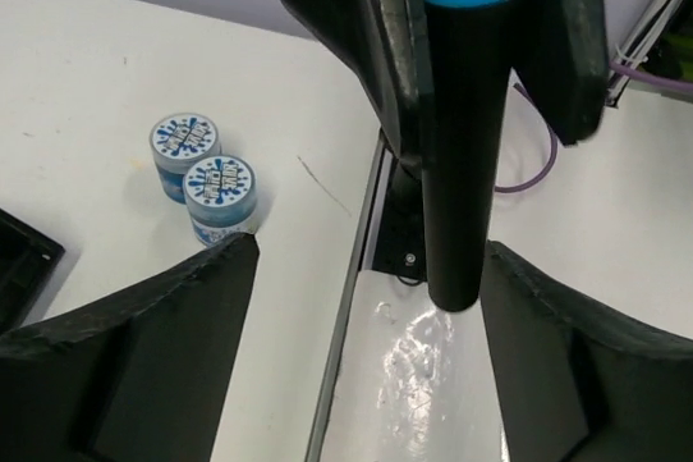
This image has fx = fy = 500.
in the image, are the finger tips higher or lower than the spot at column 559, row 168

In the image, the finger tips appear lower than the spot at column 559, row 168.

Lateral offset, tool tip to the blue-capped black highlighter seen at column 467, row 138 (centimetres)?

2.0 centimetres to the right to line up with the blue-capped black highlighter seen at column 467, row 138.

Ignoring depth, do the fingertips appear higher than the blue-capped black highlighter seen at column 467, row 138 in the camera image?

No.

